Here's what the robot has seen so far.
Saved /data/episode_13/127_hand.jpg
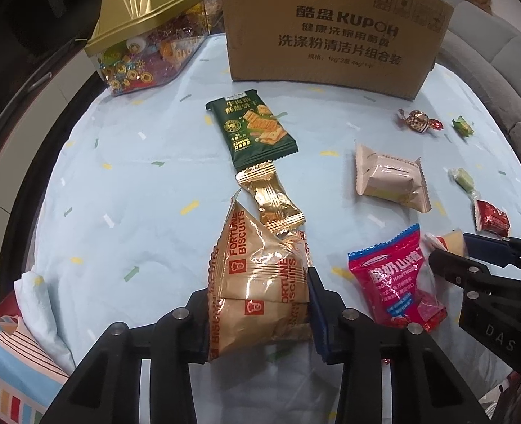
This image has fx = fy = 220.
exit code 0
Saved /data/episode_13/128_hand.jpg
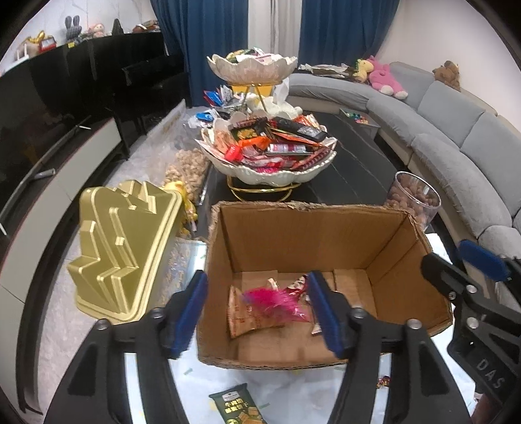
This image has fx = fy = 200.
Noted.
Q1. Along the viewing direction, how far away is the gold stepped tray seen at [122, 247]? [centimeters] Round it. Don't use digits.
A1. Eighteen centimetres.

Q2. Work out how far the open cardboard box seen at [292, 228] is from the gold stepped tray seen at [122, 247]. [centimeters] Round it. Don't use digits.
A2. Nineteen centimetres.

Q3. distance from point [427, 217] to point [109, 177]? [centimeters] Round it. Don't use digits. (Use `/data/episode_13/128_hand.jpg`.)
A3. One hundred sixty-nine centimetres.

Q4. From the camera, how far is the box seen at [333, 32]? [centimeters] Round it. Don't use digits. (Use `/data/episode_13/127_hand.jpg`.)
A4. Fifteen centimetres.

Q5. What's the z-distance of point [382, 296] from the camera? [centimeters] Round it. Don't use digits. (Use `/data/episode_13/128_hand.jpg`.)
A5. Twenty-four centimetres.

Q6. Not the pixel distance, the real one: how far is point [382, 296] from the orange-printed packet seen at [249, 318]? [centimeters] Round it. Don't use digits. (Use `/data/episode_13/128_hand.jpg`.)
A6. Twenty centimetres.

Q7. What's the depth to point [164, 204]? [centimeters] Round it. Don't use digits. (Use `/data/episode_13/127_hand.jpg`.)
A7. Sixteen centimetres.

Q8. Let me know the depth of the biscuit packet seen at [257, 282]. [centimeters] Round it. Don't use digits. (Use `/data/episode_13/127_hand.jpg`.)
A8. Eight centimetres.

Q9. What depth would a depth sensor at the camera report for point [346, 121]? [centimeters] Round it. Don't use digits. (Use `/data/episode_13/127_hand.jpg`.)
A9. Nineteen centimetres.

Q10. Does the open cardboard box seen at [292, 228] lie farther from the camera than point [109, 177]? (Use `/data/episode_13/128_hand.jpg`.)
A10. No.

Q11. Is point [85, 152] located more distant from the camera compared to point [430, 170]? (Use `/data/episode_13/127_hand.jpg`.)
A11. Yes.

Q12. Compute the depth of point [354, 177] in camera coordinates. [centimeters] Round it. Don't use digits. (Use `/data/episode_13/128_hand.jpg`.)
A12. Fifty centimetres.

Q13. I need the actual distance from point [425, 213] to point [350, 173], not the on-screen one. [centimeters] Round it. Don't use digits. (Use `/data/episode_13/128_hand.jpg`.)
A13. Twenty-nine centimetres.

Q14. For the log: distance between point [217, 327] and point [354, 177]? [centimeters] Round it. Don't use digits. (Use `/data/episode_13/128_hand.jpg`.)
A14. Forty-eight centimetres.

